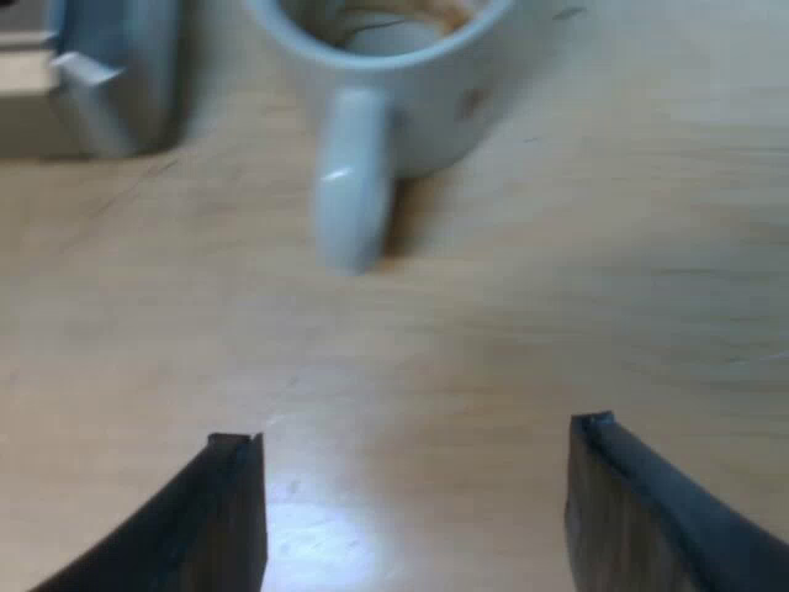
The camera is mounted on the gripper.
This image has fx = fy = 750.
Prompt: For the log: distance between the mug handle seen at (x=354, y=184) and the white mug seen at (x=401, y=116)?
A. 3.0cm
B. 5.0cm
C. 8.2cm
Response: A

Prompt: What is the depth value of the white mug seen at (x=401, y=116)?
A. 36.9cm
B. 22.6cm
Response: B

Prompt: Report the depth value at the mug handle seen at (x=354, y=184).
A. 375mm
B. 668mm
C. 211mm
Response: C

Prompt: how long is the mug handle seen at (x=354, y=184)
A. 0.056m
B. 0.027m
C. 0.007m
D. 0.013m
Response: A

